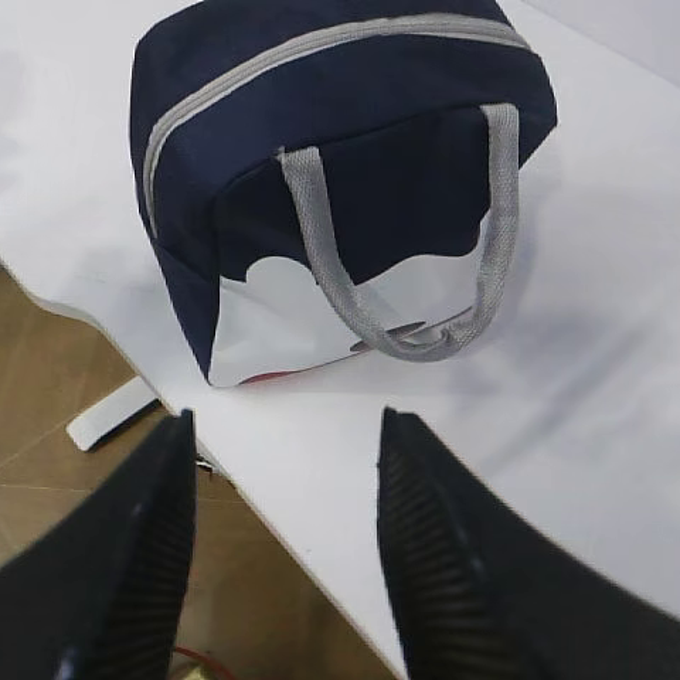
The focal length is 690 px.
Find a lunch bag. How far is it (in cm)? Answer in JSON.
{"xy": [327, 148], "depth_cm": 32.0}
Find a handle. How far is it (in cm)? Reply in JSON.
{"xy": [303, 166], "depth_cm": 31.7}
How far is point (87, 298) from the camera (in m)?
0.525
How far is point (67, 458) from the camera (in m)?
1.402
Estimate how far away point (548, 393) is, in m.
0.475
